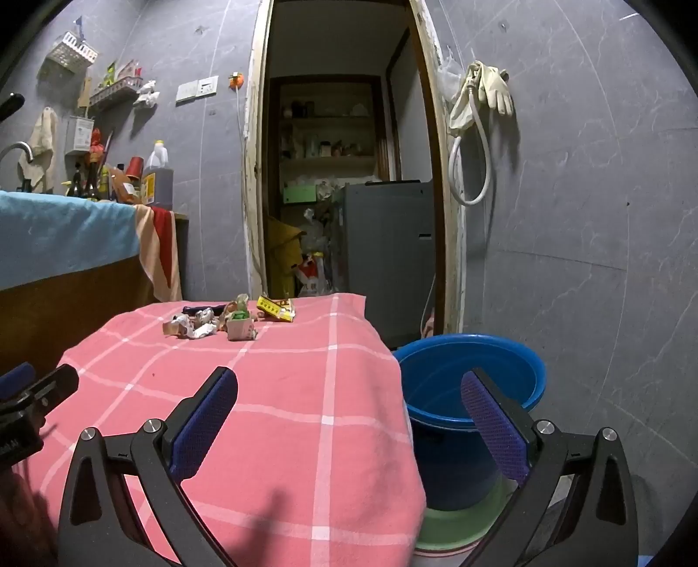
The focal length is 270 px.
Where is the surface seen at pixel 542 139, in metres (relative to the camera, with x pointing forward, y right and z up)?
(0.512, 0.553, 0.425)

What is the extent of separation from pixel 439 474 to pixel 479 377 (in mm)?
346

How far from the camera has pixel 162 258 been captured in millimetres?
600

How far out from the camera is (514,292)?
0.760 meters

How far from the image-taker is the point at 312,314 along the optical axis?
42.3 centimetres

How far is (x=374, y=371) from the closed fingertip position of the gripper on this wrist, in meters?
0.144

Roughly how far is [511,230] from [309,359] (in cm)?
79.9

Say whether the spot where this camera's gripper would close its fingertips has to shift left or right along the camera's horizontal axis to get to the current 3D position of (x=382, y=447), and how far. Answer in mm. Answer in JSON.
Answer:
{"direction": "right", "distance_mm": 27}

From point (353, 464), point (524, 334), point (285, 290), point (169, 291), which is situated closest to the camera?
point (353, 464)

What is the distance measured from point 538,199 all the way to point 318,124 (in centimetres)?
190.8

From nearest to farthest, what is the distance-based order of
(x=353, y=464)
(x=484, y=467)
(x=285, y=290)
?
(x=353, y=464), (x=484, y=467), (x=285, y=290)

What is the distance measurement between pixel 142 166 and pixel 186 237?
354 mm

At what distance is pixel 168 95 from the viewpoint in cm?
65.2

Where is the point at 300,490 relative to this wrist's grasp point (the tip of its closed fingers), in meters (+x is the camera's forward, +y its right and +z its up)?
(0.001, -0.029, -0.087)

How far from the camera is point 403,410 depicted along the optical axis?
0.237 metres

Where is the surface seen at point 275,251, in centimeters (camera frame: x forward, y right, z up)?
(172.9, -47.4, 26.1)

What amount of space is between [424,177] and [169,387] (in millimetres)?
1603

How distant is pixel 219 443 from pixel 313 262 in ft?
5.453

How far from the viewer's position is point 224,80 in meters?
0.682

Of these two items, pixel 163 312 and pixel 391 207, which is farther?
pixel 391 207

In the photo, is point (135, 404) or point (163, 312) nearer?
point (135, 404)

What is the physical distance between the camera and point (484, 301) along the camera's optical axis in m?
0.945

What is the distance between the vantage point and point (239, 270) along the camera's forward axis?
2.759 feet

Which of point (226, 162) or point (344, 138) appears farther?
point (344, 138)

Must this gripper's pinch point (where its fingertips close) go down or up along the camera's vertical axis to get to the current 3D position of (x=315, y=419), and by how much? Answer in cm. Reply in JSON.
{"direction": "down", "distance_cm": 6.8}

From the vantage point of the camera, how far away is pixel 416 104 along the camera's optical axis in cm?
136.3

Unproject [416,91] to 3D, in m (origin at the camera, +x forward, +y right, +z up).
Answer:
(1.312, 0.447, 1.264)
